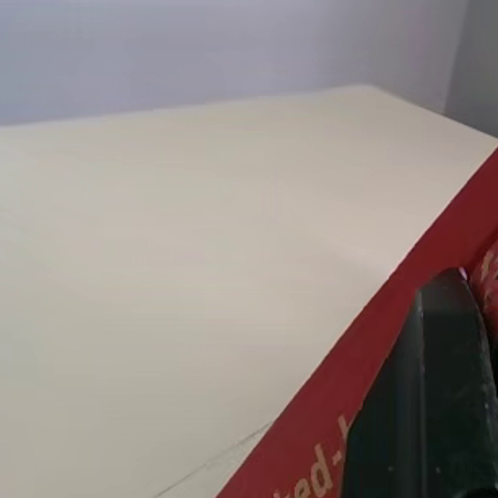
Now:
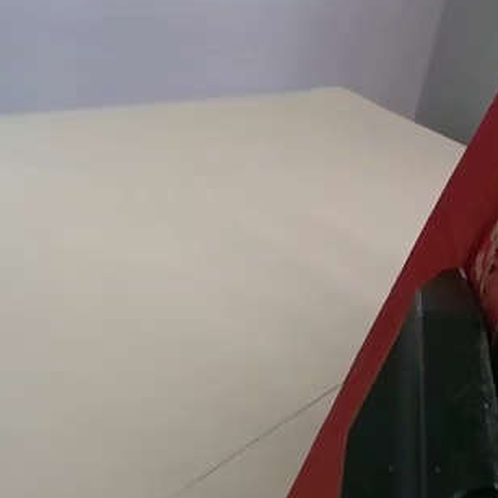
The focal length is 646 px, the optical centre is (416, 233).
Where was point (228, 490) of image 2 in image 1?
hidden
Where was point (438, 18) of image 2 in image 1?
[460, 13]
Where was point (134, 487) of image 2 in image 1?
[187, 456]
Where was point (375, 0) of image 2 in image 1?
out of view
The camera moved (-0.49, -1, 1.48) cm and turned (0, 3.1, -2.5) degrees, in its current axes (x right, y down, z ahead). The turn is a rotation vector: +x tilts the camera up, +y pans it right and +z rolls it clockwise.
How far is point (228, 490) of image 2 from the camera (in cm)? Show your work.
Match in image 1: hidden, so can't triangulate
Depth by eye ≈ 26.4 cm
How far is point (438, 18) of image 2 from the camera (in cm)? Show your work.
Match in image 1: (460, 13)
Lens distortion: small
With the camera's turn undone = (460, 13) rotated by (0, -3.1, 2.5) degrees = (435, 15)
Parallax in x = 435 - 438 = -3 px, too small to triangulate
Depth by eye ≈ 96.3 cm
